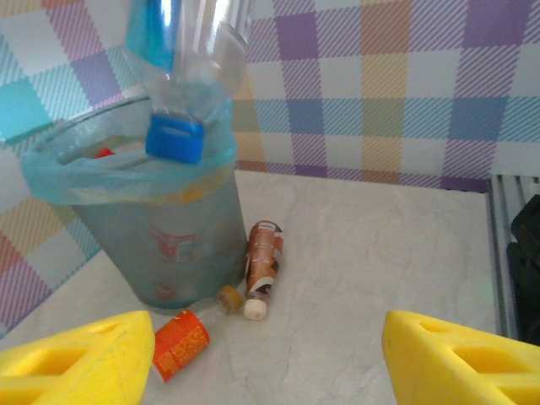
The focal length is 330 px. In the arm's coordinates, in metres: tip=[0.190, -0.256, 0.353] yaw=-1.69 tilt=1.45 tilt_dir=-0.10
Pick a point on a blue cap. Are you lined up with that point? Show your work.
Blue cap: at (175, 139)
Going straight down, the gripper lands: below the picture
Gap right in the picture ≈ -0.044 m
Gap up in the picture ≈ 0.107 m
Picture right, in the arm's axes = (cos(yaw), sin(yaw)) = (cos(-1.69), sin(-1.69)) = (-0.119, -0.993)
Picture up, in the arm's axes = (-sin(yaw), cos(yaw)) = (0.993, -0.119)
Move = gap right × picture right + gap up × picture up = -0.044 × (-0.119, -0.993) + 0.107 × (0.993, -0.119) = (0.111, 0.031) m
New position = tip + move = (0.190, -0.256) + (0.111, 0.031) = (0.301, -0.225) m
Length of the move = √(0.111² + 0.031²) = 0.115 m
Lined up (within 0.02 m)? 0.115 ≥ 0.02, so no
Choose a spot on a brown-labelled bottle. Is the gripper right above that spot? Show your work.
Brown-labelled bottle: at (263, 253)
Going straight down, the gripper lands: below the picture
Gap right in the picture ≈ -0.050 m
Gap up in the picture ≈ 0.340 m
Picture right, in the arm's axes = (cos(yaw), sin(yaw)) = (cos(-1.69), sin(-1.69)) = (-0.119, -0.993)
Picture up, in the arm's axes = (-sin(yaw), cos(yaw)) = (0.993, -0.119)
Move = gap right × picture right + gap up × picture up = -0.050 × (-0.119, -0.993) + 0.340 × (0.993, -0.119) = (0.344, 0.009) m
New position = tip + move = (0.190, -0.256) + (0.344, 0.009) = (0.534, -0.247) m
Length of the move = √(0.344² + 0.009²) = 0.344 m
Lined up (within 0.02 m)? 0.344 ≥ 0.02, so no
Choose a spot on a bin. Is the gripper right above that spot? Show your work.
Bin: at (126, 245)
Going straight down, the gripper lands: below the picture
Gap right in the picture ≈ -0.225 m
Gap up in the picture ≈ 0.291 m
Picture right, in the arm's axes = (cos(yaw), sin(yaw)) = (cos(-1.69), sin(-1.69)) = (-0.119, -0.993)
Picture up, in the arm's axes = (-sin(yaw), cos(yaw)) = (0.993, -0.119)
Move = gap right × picture right + gap up × picture up = -0.225 × (-0.119, -0.993) + 0.291 × (0.993, -0.119) = (0.316, 0.189) m
New position = tip + move = (0.190, -0.256) + (0.316, 0.189) = (0.506, -0.067) m
Length of the move = √(0.316² + 0.189²) = 0.368 m
Lined up (within 0.02 m)? 0.368 ≥ 0.02, so no
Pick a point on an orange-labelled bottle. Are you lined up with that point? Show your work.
Orange-labelled bottle: at (181, 344)
Going straight down, the gripper lands: below the picture
Gap right in the picture ≈ -0.158 m
Gap up in the picture ≈ 0.197 m
Picture right, in the arm's axes = (cos(yaw), sin(yaw)) = (cos(-1.69), sin(-1.69)) = (-0.119, -0.993)
Picture up, in the arm's axes = (-sin(yaw), cos(yaw)) = (0.993, -0.119)
Move = gap right × picture right + gap up × picture up = -0.158 × (-0.119, -0.993) + 0.197 × (0.993, -0.119) = (0.214, 0.133) m
New position = tip + move = (0.190, -0.256) + (0.214, 0.133) = (0.404, -0.123) m
Length of the move = √(0.214² + 0.133²) = 0.252 m
Lined up (within 0.02 m)? 0.252 ≥ 0.02, so no
